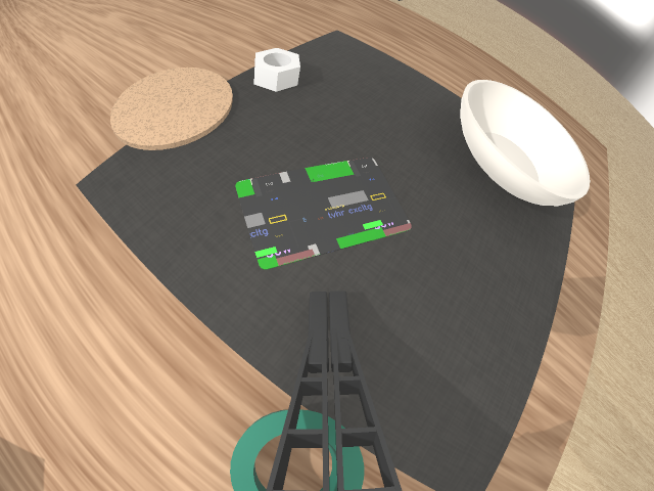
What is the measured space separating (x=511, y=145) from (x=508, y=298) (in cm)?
13.9

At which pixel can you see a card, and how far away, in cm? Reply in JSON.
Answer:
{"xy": [319, 211], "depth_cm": 17.3}

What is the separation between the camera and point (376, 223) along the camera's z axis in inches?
6.94

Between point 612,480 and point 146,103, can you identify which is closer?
point 146,103

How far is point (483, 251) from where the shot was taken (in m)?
0.183

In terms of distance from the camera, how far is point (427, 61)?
285mm

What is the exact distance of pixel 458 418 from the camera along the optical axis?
0.440 feet

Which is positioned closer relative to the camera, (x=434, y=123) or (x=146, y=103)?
(x=146, y=103)

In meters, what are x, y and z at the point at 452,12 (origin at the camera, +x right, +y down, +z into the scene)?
(1.017, -1.888, 2.091)

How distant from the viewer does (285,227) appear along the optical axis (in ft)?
0.541

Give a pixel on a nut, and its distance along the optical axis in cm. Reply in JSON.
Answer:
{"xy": [276, 75], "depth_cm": 20.4}

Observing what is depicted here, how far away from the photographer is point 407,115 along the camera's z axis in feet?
0.755

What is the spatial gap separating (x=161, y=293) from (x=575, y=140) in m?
0.413

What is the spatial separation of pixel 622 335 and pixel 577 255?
1284 mm

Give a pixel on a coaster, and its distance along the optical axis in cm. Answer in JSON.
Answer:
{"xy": [171, 108], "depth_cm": 18.8}

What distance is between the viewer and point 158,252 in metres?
0.147

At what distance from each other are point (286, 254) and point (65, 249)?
12.0 centimetres

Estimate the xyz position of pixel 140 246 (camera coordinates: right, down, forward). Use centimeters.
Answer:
(-9.2, 0.0, 14.6)

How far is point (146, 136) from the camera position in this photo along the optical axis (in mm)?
174

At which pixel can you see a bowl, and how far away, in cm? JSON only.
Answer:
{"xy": [522, 145], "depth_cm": 23.8}

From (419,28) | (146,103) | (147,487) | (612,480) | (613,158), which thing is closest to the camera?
(147,487)
